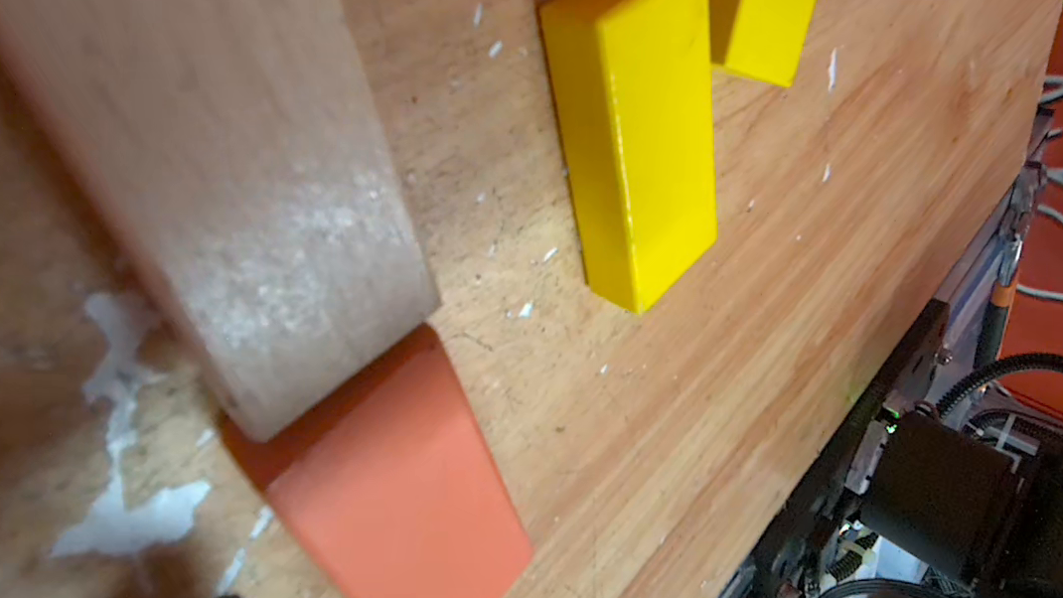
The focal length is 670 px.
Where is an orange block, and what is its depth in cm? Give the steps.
Location: (380, 482)
Endpoints: (315, 562), (495, 464)
Size in pixels = √((495 - 315)² + (562 - 464)²) = 205 px
Physical size ≈ 3.1 cm
Depth = focal length · physical size / size in pixels = 670 · 3.1 / 205 = 10.1 cm
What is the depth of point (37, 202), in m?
0.07
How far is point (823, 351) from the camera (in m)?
0.27
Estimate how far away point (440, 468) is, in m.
0.10
